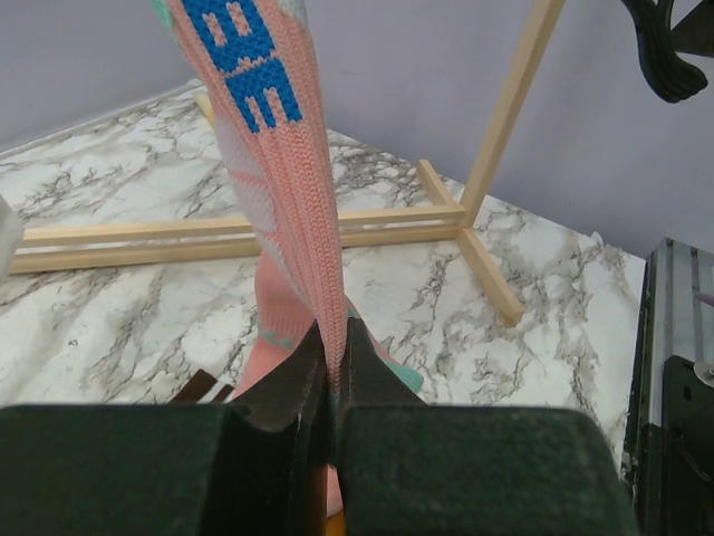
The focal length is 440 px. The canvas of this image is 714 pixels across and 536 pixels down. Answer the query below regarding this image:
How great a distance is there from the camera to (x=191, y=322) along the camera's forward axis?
1.247 ft

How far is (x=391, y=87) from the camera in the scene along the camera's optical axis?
0.621 metres

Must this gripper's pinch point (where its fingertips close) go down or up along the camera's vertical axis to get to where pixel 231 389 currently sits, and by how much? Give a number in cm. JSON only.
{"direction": "down", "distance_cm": 7.0}

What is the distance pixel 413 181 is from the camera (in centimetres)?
59.5

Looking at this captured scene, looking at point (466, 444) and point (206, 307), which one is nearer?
point (466, 444)

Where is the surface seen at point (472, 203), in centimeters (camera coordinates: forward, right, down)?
(47.0, 12.0, -7.5)

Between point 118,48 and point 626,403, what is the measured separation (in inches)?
29.39

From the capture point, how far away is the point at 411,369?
0.374 m

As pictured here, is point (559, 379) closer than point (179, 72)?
Yes

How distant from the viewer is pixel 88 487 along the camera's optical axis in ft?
0.098

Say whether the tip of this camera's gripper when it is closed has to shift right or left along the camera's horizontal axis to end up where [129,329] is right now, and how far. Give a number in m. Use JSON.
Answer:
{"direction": "left", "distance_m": 0.188}

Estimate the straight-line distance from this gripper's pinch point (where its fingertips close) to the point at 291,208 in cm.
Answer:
6.1

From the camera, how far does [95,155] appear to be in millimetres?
538

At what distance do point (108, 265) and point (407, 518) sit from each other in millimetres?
448

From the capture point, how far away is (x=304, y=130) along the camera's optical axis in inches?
3.68

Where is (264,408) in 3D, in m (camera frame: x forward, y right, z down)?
(0.076, -0.017, 0.023)

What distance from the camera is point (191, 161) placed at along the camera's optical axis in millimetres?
557

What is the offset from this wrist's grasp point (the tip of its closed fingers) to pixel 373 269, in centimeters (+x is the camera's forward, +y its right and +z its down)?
(31.0, 2.0, -2.3)

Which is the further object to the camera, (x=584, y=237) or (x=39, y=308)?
(x=584, y=237)

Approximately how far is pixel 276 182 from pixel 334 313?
0.114 ft

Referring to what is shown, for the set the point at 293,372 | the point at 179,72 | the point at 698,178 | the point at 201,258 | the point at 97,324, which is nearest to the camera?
the point at 293,372

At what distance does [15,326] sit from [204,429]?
417mm

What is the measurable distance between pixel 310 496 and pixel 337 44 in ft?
2.155

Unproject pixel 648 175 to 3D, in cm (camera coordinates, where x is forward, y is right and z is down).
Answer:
(53.0, 35.3, -12.0)

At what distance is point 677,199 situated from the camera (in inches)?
20.86

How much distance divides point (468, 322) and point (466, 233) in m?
0.111

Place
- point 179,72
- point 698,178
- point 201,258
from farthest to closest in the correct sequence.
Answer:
point 179,72 → point 698,178 → point 201,258
